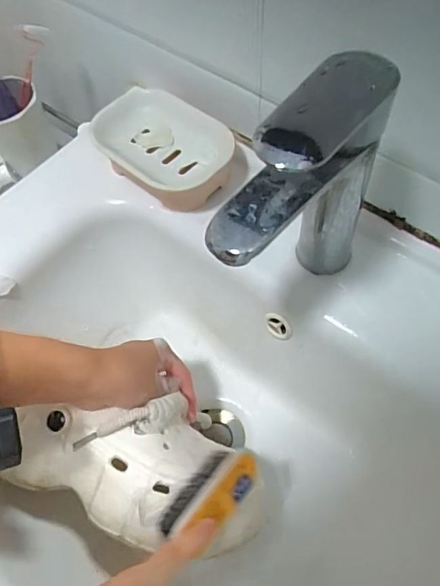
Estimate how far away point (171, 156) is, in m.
0.45
